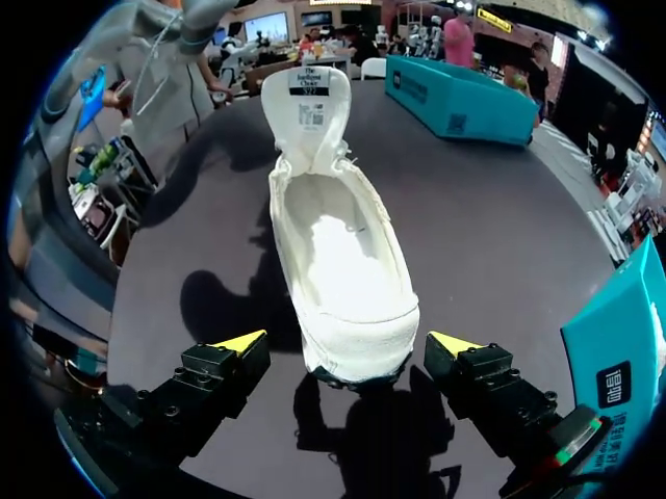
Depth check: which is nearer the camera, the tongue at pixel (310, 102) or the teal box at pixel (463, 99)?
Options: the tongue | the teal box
the tongue
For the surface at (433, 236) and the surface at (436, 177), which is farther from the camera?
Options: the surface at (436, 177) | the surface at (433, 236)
the surface at (436, 177)
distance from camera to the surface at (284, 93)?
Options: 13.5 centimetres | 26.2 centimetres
13.5 centimetres
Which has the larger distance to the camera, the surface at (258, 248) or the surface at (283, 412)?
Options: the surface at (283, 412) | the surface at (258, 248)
the surface at (258, 248)
